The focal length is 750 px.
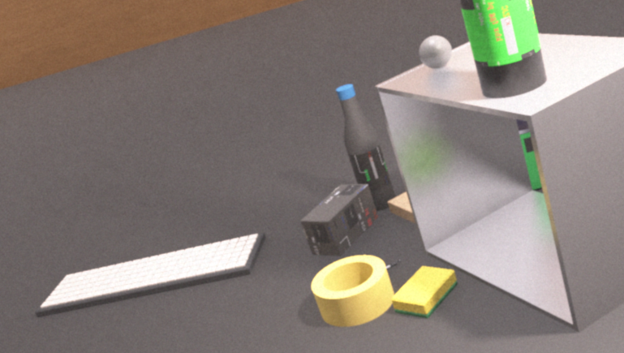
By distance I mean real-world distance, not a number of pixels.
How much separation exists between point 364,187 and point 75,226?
2.746ft

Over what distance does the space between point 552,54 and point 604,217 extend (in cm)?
21.9

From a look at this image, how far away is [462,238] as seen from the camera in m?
1.17

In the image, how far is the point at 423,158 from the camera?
3.703 ft

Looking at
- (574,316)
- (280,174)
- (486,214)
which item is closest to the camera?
(574,316)

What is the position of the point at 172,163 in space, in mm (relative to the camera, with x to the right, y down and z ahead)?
(-378, -35, 2039)

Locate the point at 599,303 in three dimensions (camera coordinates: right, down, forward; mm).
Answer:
(341, 151, 898)

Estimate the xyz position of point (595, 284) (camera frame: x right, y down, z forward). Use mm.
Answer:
(333, 127, 888)

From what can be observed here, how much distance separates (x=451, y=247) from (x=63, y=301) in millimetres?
728

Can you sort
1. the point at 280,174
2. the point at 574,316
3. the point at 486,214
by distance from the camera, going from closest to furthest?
the point at 574,316 < the point at 486,214 < the point at 280,174

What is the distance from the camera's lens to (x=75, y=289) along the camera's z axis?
1.43 meters

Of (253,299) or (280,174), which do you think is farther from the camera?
(280,174)

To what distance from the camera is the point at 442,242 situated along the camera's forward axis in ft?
3.85

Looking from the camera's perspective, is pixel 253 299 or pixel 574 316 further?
pixel 253 299

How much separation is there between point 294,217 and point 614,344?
719mm

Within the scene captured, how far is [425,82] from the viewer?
3.340 feet

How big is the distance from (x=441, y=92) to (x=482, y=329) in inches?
12.02

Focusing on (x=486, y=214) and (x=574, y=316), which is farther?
(x=486, y=214)

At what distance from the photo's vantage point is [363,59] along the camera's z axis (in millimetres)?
2421

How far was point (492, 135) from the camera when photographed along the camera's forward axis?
3.864ft

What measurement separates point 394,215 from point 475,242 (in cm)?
21.5

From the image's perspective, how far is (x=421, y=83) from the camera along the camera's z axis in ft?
3.35

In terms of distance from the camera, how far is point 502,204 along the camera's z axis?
1.22 m
